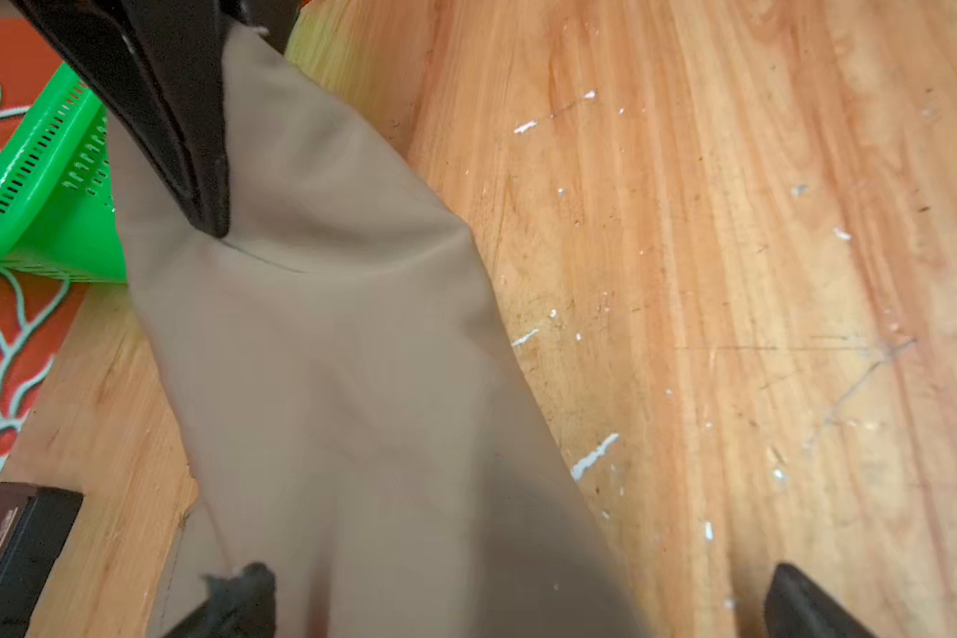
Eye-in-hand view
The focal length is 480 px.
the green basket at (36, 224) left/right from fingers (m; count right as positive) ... -0.319
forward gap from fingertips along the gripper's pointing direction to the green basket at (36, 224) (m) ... 0.244
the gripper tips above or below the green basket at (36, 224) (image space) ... below
